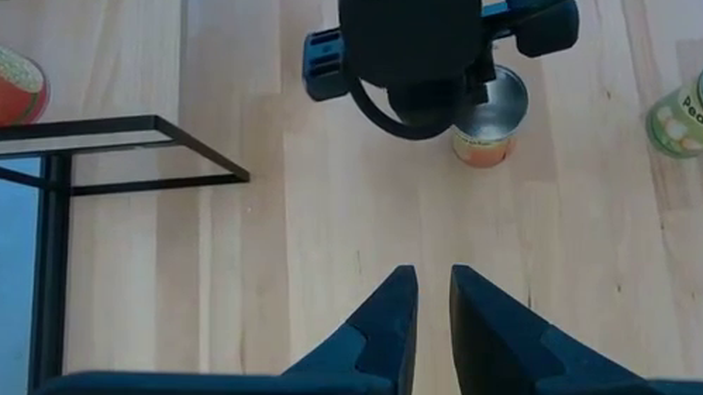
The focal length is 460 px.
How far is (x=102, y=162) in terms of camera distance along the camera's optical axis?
526 millimetres

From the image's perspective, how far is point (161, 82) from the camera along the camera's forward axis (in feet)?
1.202

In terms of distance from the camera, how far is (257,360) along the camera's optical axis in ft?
1.515

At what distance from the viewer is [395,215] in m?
0.468

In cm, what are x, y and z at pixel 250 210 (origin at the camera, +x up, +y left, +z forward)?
(-1.4, 10.6, 49.2)

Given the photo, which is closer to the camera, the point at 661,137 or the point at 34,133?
the point at 34,133

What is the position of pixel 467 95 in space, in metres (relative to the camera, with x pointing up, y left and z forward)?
(0.059, -0.067, 0.261)

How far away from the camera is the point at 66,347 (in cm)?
49.1

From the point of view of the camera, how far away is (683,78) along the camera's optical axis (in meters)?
0.450

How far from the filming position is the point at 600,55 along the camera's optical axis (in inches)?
18.37

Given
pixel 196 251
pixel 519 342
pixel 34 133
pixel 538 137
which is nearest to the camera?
pixel 519 342

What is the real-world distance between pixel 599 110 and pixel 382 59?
1.139ft

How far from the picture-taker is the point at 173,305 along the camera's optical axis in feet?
1.589

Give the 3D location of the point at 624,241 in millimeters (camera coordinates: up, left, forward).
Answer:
(-44, -271, 429)

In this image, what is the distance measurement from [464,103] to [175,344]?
384 mm

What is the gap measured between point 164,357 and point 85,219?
175 mm

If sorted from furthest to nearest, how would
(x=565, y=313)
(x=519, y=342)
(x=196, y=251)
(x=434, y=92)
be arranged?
1. (x=196, y=251)
2. (x=565, y=313)
3. (x=434, y=92)
4. (x=519, y=342)

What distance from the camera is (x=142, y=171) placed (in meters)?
0.517

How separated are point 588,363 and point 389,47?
17.3 cm

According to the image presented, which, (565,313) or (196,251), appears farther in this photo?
(196,251)

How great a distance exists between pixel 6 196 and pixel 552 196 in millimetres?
1658

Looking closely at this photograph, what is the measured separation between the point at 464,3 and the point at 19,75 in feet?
1.095

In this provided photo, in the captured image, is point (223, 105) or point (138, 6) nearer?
point (138, 6)
